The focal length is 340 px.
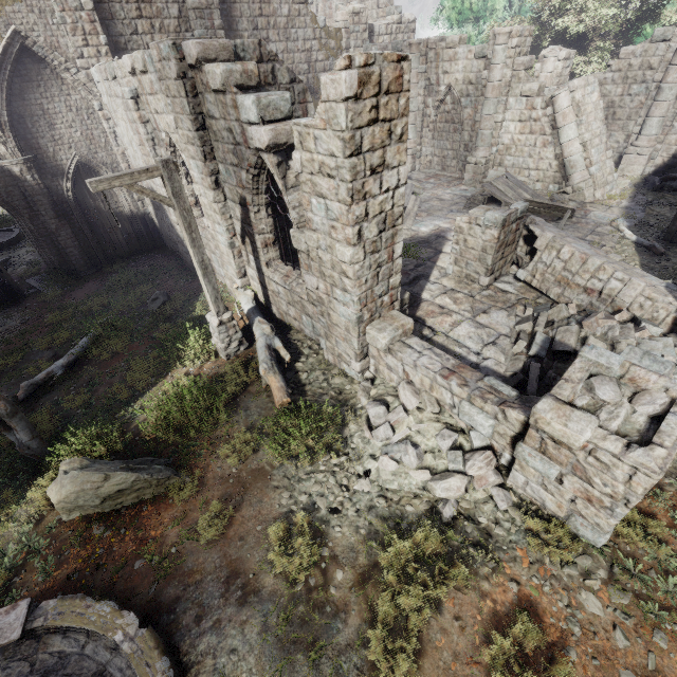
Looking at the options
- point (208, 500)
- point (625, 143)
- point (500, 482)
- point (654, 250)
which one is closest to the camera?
point (500, 482)

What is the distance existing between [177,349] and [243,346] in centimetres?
214

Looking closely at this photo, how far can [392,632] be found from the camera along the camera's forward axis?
420 centimetres

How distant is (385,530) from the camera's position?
16.8 ft

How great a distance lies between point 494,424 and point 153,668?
5.41 meters

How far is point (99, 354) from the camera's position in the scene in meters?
10.0

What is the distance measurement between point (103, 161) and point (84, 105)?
2.05m

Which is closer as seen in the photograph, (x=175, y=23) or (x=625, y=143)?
(x=175, y=23)

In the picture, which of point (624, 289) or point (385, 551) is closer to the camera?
point (385, 551)

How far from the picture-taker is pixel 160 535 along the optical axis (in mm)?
5504

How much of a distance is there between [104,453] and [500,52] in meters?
20.1

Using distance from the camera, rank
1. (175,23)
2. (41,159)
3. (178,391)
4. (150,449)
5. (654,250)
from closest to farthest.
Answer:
(150,449), (178,391), (654,250), (41,159), (175,23)

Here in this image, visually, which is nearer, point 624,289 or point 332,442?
point 332,442

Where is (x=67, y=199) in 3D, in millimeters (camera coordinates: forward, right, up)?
(14508, -11629, 5962)

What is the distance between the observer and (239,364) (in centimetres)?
841

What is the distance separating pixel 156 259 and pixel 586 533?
1811cm

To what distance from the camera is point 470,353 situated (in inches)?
307

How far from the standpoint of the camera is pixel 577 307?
28.0 feet

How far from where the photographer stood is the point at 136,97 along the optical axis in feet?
34.9

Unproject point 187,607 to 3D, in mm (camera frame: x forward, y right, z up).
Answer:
(4676, -2082, -3719)

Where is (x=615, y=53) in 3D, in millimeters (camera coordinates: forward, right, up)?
(20344, 16625, 17133)

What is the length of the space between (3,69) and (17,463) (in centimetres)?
1386

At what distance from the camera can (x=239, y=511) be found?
18.6 feet
